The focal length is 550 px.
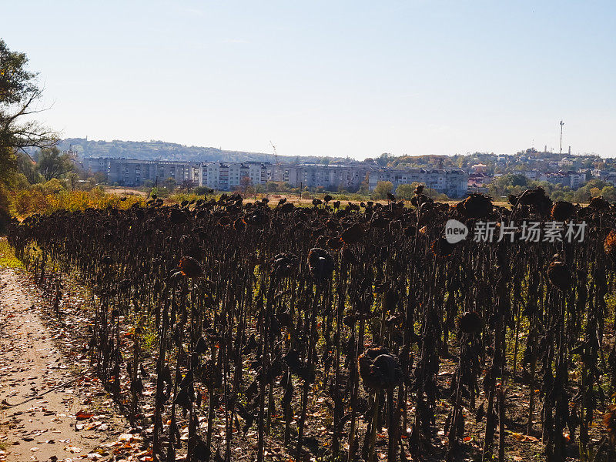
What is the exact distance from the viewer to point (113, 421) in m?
7.59

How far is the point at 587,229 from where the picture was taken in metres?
10.9

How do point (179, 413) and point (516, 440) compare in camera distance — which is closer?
point (516, 440)

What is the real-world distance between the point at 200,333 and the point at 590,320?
18.3ft

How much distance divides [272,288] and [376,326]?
1082mm

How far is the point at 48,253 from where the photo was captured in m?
25.1

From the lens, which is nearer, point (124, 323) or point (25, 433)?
point (25, 433)

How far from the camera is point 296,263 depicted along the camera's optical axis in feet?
17.3

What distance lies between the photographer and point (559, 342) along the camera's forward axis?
206 inches

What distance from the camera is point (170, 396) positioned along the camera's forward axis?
7.98 metres

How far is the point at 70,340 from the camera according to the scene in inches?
471

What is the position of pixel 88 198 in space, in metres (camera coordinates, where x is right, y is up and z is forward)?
(-17.47, 2.60, 44.09)

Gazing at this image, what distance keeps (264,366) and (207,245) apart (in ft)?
24.5

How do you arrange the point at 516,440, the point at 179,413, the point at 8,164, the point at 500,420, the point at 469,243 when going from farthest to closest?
the point at 8,164, the point at 469,243, the point at 179,413, the point at 516,440, the point at 500,420

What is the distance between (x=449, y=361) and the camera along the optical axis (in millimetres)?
9219

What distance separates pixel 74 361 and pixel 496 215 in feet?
26.4

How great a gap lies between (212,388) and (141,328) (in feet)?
23.2

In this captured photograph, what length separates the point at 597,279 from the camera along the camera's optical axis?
22.7 feet

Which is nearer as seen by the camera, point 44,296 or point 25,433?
point 25,433

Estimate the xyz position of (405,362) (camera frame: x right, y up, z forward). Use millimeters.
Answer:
(956, -1289, 5449)

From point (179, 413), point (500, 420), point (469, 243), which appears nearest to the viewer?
point (500, 420)

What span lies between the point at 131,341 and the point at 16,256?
20.1m

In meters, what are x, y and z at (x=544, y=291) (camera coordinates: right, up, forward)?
(5.17, -1.32, 12.12)
